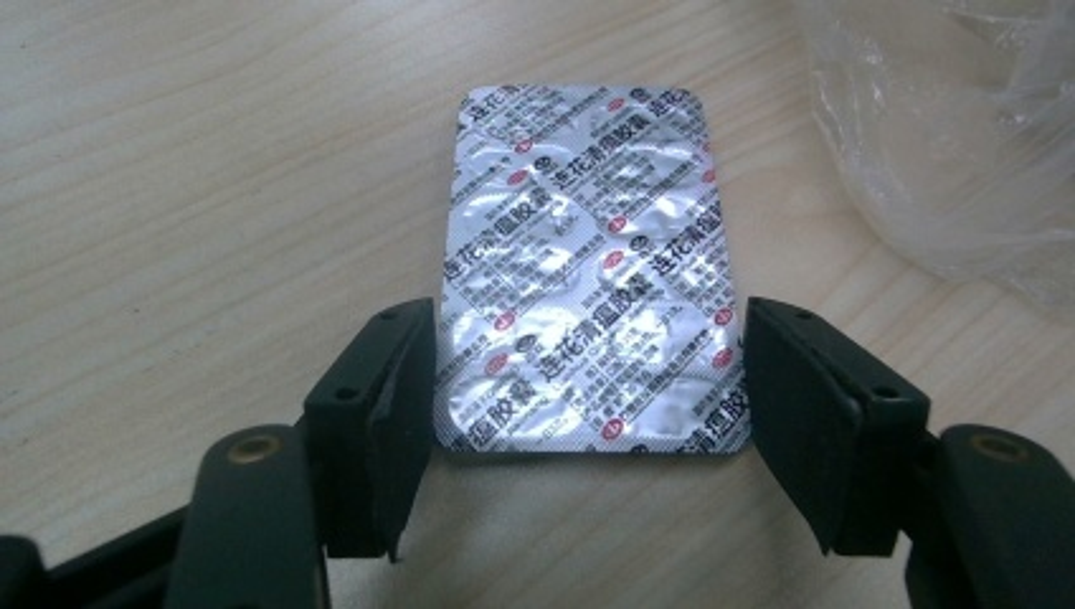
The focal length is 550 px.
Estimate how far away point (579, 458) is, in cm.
10.2
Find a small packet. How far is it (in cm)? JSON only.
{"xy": [592, 353], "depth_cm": 9.1}
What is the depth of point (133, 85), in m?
0.142
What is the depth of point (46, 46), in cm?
14.7
